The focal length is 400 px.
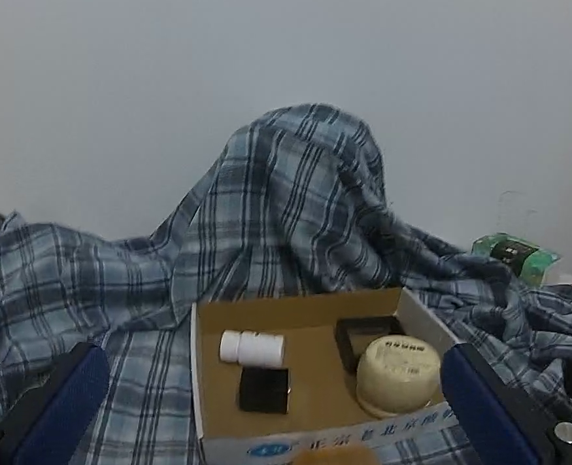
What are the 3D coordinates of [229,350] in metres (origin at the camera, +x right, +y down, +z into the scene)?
(-0.052, 0.110, 0.359)

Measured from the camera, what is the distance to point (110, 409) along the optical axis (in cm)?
28.5

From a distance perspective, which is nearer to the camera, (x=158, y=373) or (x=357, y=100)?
(x=158, y=373)

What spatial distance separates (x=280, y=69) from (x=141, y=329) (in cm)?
36.0

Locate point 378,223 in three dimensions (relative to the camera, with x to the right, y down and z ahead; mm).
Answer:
(103, -10, 439)

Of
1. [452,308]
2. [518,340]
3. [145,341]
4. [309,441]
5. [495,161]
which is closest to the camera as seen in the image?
[309,441]

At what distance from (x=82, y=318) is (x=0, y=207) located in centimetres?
24.3

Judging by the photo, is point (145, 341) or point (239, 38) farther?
point (239, 38)

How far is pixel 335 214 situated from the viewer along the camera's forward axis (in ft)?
1.36

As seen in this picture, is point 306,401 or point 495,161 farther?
point 495,161

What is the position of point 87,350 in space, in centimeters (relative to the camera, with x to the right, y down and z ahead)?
(-5.3, 3.2, 9.4)

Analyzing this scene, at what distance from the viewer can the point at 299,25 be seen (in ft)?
1.58

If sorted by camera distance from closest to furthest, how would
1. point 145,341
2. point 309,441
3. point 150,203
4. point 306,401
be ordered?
1. point 309,441
2. point 306,401
3. point 145,341
4. point 150,203

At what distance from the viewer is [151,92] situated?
0.47 meters

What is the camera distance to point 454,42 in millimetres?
531

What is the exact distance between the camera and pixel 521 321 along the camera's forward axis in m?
0.39

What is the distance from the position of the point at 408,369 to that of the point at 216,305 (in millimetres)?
202

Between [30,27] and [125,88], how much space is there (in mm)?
168

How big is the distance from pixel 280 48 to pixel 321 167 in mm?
199

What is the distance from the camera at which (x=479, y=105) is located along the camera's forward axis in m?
0.58

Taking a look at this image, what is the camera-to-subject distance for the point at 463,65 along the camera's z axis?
547mm

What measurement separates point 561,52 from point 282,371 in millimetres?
738

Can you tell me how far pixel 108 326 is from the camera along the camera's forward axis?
1.224 feet
